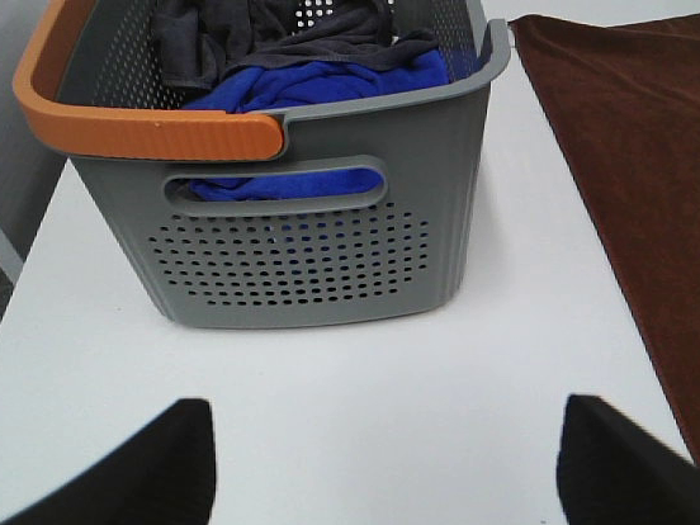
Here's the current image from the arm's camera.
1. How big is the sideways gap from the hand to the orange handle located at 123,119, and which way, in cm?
12.1 to the left
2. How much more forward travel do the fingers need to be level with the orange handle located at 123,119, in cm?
20.5
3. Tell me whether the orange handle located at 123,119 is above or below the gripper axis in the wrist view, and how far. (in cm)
3.6 up
